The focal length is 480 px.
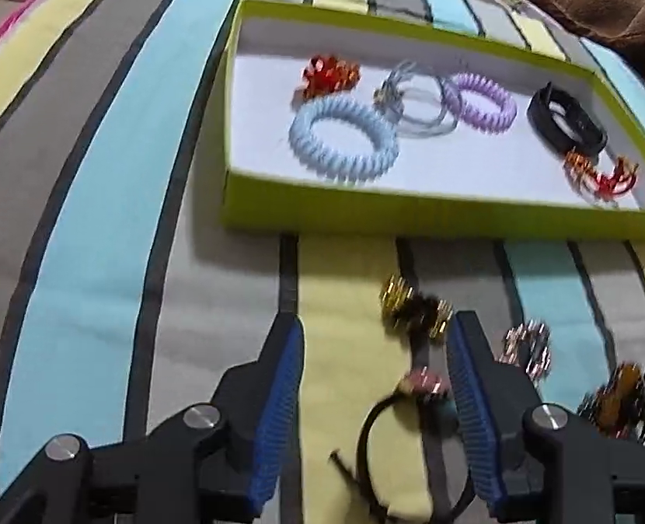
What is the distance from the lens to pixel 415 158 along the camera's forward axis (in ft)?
0.808

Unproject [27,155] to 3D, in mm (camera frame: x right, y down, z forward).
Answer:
(-139, -44, 189)

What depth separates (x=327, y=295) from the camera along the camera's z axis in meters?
0.190

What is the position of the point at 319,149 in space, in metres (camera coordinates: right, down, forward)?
(-0.002, -0.053, 0.224)

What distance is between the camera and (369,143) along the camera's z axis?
0.798ft

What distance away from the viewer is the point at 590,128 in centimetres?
29.4

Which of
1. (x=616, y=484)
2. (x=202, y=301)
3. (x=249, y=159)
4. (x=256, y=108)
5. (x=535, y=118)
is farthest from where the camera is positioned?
(x=535, y=118)

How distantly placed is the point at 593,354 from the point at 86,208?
0.237m

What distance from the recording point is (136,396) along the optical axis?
0.490 feet

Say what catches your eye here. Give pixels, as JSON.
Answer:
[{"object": "black hair tie", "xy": [403, 461]}]

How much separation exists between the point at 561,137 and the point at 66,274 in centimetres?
29.1

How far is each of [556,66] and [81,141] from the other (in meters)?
0.327

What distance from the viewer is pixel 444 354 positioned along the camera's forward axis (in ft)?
0.611

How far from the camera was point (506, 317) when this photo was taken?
0.202 meters

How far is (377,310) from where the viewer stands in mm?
191

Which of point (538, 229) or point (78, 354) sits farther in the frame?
point (538, 229)

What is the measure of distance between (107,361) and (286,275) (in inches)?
3.05
